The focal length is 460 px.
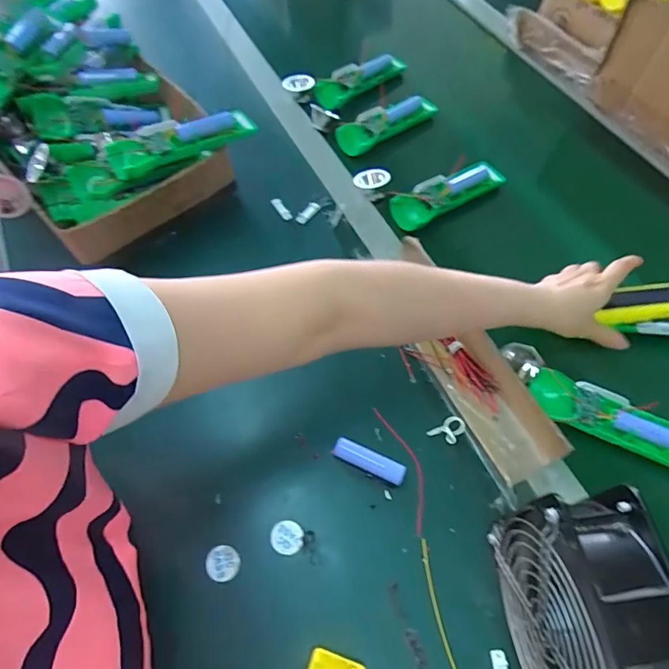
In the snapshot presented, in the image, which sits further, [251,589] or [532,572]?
[251,589]

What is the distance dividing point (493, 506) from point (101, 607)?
318mm

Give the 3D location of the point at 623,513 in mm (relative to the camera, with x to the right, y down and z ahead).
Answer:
(181, 112, 291)

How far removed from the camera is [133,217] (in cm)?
55.5

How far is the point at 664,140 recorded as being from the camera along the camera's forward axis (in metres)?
0.67

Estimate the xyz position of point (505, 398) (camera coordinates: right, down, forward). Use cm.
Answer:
(16.6, 6.2, 45.0)

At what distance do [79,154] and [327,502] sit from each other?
0.49 metres

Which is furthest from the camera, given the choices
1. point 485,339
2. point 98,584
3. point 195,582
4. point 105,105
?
point 105,105

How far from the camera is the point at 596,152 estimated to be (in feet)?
2.47

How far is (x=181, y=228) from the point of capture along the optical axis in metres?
0.60

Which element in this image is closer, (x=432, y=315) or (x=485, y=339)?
(x=432, y=315)

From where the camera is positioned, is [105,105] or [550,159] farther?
[550,159]

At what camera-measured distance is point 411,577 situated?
0.39 meters

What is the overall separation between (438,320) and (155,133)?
0.39 m

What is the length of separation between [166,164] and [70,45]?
0.28 m

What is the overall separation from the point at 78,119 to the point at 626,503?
71.2 cm

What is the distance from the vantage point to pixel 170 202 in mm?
551

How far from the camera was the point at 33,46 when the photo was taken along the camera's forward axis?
59.9cm

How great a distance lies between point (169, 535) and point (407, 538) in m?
0.21

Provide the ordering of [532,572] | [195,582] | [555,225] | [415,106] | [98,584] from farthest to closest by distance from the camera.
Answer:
1. [555,225]
2. [415,106]
3. [195,582]
4. [532,572]
5. [98,584]

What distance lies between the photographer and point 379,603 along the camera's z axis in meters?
0.38

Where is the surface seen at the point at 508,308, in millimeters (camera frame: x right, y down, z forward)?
(152, -22, 404)

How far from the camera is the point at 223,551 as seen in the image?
40.4 cm
